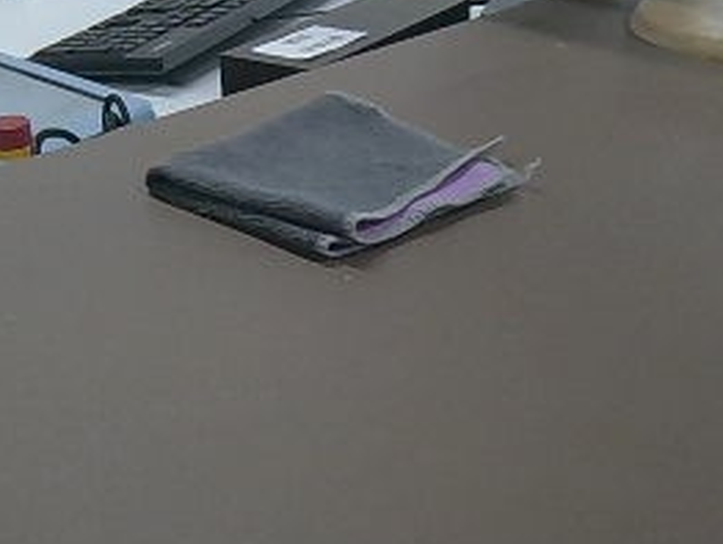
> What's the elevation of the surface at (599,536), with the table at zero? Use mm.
0 millimetres
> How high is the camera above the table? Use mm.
217 millimetres
